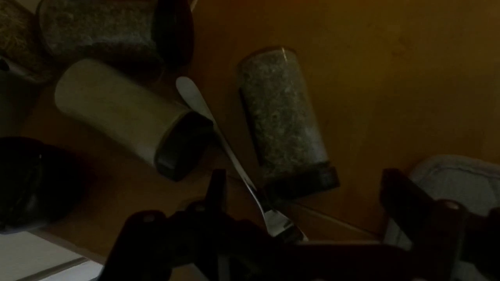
<question>I need the length of the pale shaker. (in inches) Reply in plain English.</question>
<answer>About 3.7 inches, I think.</answer>
<question>What's the minimum gripper opening that fits around the pale shaker (inches)? Reply in plain English.</question>
<answer>About 1.5 inches, judging by the image.</answer>
<question>How far would I have to move to get from the spice bottle at pixel column 283, row 112 to the fork at pixel column 220, row 132 in a straight line (inches)? Reply in plain English.</question>
<answer>It's about 2.1 inches.</answer>
<question>how far away is the fork from the camera in this shot
(in inches) Reply in plain English.</question>
<answer>7.8 inches from the camera.</answer>
